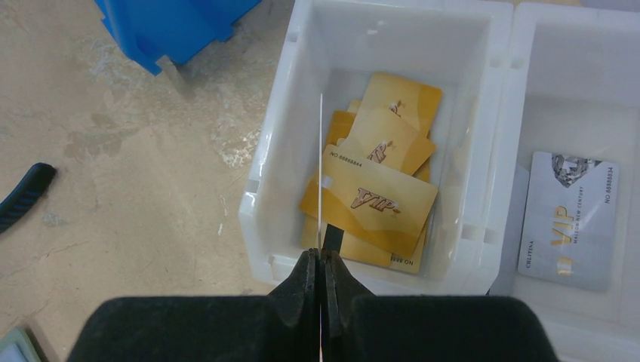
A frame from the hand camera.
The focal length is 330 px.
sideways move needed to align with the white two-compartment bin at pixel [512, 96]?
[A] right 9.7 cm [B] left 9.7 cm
A
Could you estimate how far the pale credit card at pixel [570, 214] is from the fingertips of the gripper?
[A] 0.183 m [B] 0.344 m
A
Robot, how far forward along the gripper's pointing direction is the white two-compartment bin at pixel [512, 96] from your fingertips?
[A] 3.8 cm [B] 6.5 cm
B
